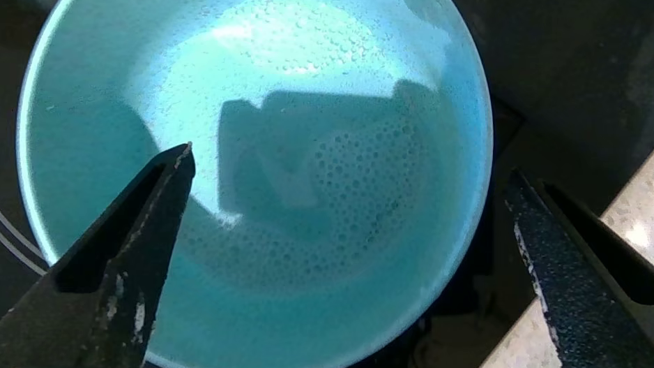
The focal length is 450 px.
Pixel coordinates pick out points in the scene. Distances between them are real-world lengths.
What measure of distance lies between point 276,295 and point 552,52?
4.69 inches

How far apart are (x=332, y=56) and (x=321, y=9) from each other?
1.5 centimetres

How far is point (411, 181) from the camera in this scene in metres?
0.148

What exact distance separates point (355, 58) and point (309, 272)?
0.071 meters

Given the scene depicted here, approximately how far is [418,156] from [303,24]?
0.055m

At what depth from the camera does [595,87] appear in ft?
0.489

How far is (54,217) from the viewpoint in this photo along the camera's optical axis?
0.122 m

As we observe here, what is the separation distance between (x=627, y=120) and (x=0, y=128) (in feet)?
0.706

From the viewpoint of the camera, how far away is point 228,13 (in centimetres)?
13.8

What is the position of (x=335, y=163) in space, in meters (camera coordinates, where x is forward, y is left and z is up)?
(0.152, -0.003, 0.007)

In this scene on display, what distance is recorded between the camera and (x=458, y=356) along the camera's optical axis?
0.157 m

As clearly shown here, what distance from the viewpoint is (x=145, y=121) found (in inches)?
5.70

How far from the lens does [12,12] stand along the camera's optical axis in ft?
0.514

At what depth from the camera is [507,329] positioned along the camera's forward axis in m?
0.156

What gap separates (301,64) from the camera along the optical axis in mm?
147

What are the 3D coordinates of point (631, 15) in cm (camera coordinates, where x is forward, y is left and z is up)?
(14.7, -9.7, 5.3)

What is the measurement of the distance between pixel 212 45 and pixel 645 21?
0.451 ft

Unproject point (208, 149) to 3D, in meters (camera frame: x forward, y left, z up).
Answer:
(0.150, 0.040, 0.011)
